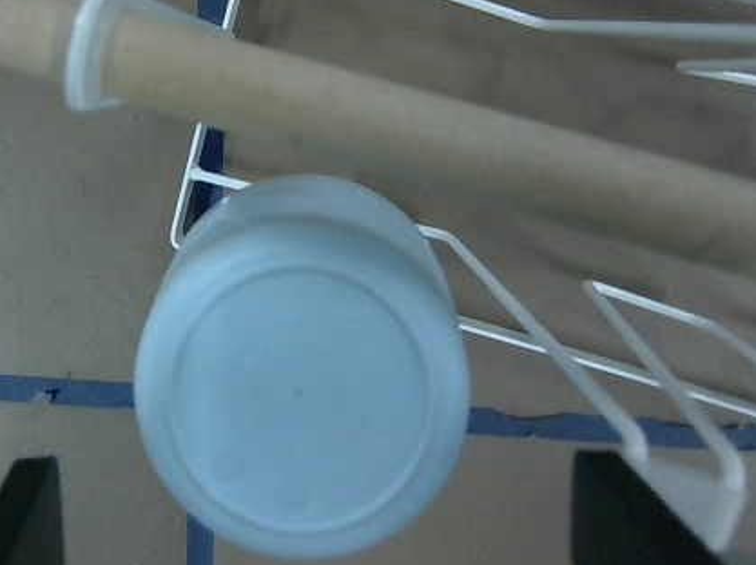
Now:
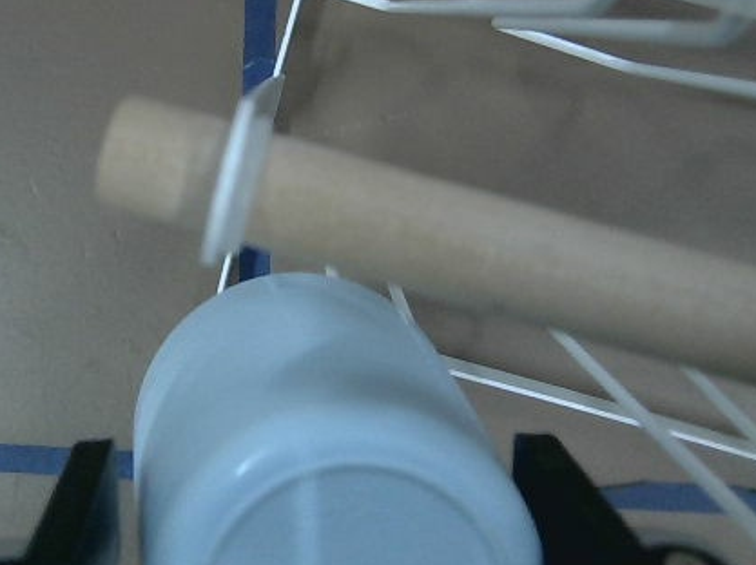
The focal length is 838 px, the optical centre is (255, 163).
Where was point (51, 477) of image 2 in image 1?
[23, 403]
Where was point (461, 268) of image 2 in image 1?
[263, 108]
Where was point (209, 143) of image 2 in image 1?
[71, 12]
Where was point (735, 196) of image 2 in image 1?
[647, 145]
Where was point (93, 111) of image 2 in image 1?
hidden
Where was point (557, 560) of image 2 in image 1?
on the gripper
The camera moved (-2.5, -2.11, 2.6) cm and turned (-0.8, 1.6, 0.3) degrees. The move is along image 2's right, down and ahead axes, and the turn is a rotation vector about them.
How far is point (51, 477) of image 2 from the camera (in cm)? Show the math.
Same point in image 1: (23, 403)
Lens distortion: small
Corrected for the turn = (23, 403) rotated by (0.8, -1.6, -0.3) degrees = (0, 394)
Shift in y = 394 - 477 = -83 px
Pixels from centre = 394 - 163 = 231 px
Depth = (focal length * move down - pixels from centre * move ahead) / shift = (838 * (-2.11) - 231 * 2.6) / (-83) = (-1768.18 - 600.6) / (-83) = -2368.78 / (-83) = 28.5 cm
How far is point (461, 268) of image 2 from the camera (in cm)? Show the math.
Same point in image 1: (263, 108)
Lens distortion: small
Corrected for the turn = (263, 108) rotated by (0.8, -1.6, -0.3) degrees = (239, 96)
Shift in x = 239 - 461 = -222 px
Pixels from centre = 239 - 255 = -16 px
Depth = (focal length * move right - pixels from centre * move ahead) / shift = (838 * (-2.5) - (-16) * 2.6) / (-222) = (-2095 - (-41.6)) / (-222) = -2053.4 / (-222) = 9.2 cm
